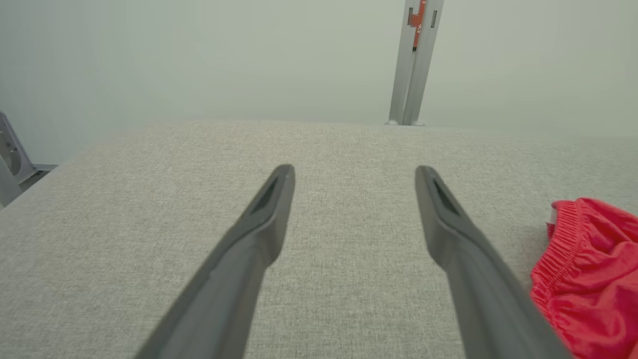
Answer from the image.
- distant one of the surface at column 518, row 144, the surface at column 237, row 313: The surface at column 518, row 144.
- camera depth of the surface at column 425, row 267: 22.4 cm.
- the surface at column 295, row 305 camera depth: 20.5 cm.
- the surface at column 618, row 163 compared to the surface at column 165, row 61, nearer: The surface at column 618, row 163.
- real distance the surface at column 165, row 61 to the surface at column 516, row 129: 87.7 cm.
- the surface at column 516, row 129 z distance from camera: 74.2 cm.
